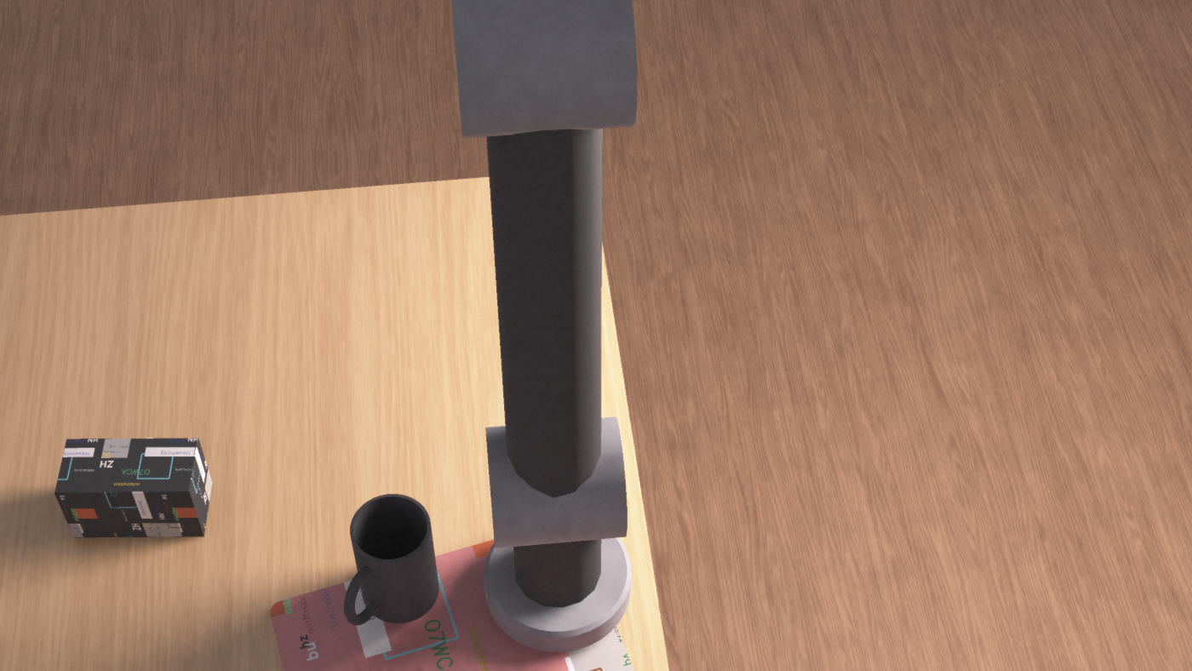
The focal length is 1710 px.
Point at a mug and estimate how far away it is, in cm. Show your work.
Position in the image: (395, 579)
Edges: (391, 494), (391, 622)
Size in pixels = 622 - 494 = 128 px
Actual size: about 12.2 cm
Distance = focal length * actual size / size in pixels = 1710 * 12.2 / 128 = 163.0 cm
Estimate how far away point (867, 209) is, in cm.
299.0
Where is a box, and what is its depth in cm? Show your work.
Position in the image: (134, 487)
Edges: (55, 487), (211, 487)
Size in pixels = 211 - 55 = 156 px
Actual size: about 14.3 cm
Distance = focal length * actual size / size in pixels = 1710 * 14.3 / 156 = 156.8 cm
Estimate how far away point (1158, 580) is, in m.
2.528
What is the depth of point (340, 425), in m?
1.726
